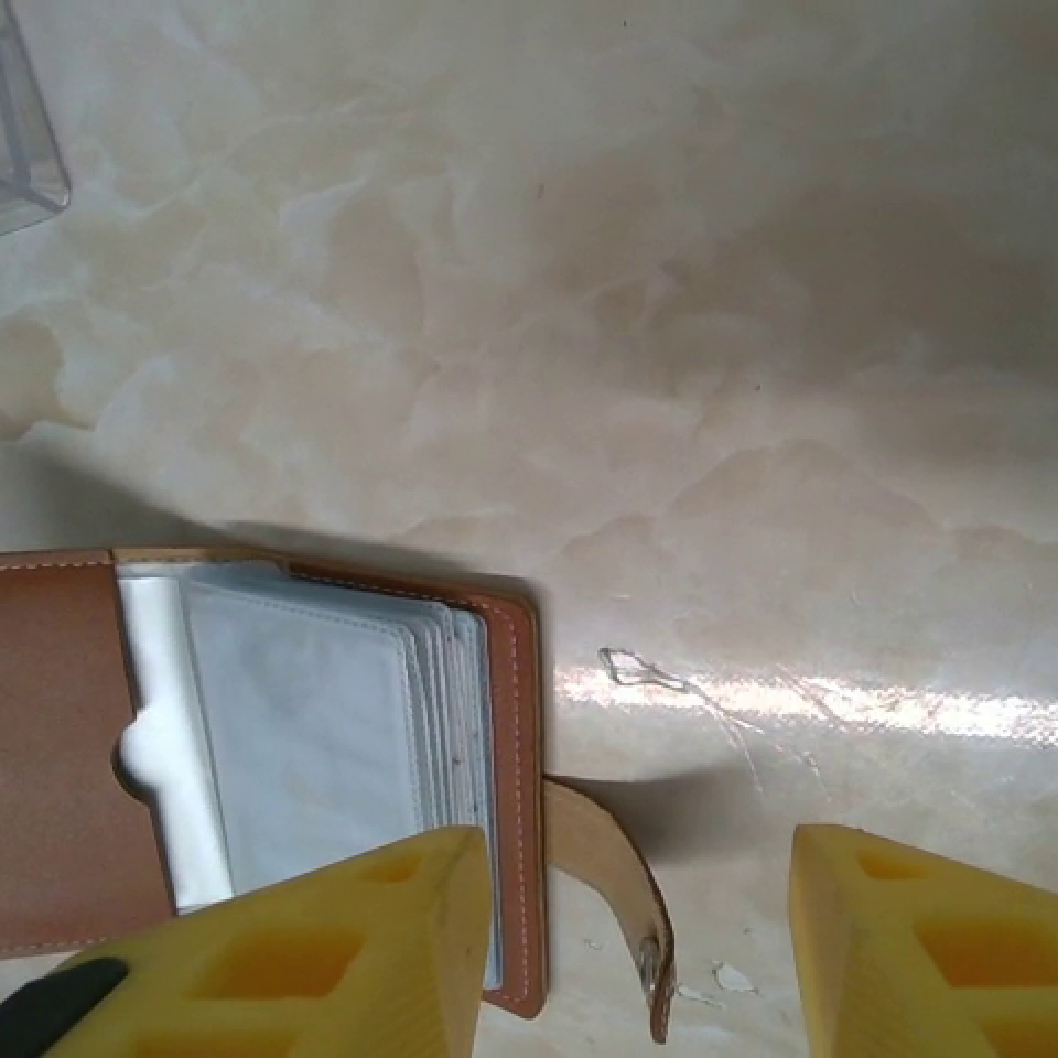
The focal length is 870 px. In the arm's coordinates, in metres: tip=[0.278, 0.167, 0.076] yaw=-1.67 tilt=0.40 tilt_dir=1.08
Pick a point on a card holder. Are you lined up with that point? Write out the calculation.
Card holder: pixel (45, 854)
Going straight down, the gripper lands at: (777, 630)
Error right in the picture ≈ -0.165 m
Error up in the picture ≈ -0.069 m
Picture right, in the arm's axes = (cos(yaw), sin(yaw)) = (cos(-1.67), sin(-1.67)) = (-0.099, -0.995)
Picture up, in the arm's axes = (-sin(yaw), cos(yaw)) = (0.995, -0.099)
Move = error right * picture right + error up * picture up = -0.165 * (-0.099, -0.995) + (-0.069) * (0.995, -0.099) = (-0.052, 0.171) m
Goal = tip + move = (0.278, 0.167) + (-0.052, 0.171) = (0.226, 0.338) m
Distance to move = sqrt((-0.052)^2 + 0.171^2) = 0.179 m
Lined up (within 0.02 m)? 0.179 >= 0.02, so no
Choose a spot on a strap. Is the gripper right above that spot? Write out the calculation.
Strap: pixel (587, 847)
Going straight down, the gripper lands at: (777, 630)
Error right in the picture ≈ -0.037 m
Error up in the picture ≈ -0.053 m
Picture right, in the arm's axes = (cos(yaw), sin(yaw)) = (cos(-1.67), sin(-1.67)) = (-0.099, -0.995)
Picture up, in the arm's axes = (-sin(yaw), cos(yaw)) = (0.995, -0.099)
Move = error right * picture right + error up * picture up = -0.037 * (-0.099, -0.995) + (-0.053) * (0.995, -0.099) = (-0.049, 0.042) m
Goal = tip + move = (0.278, 0.167) + (-0.049, 0.042) = (0.229, 0.209) m
Distance to move = sqrt((-0.049)^2 + 0.042^2) = 0.065 m
Lined up (within 0.02 m)? 0.065 >= 0.02, so no
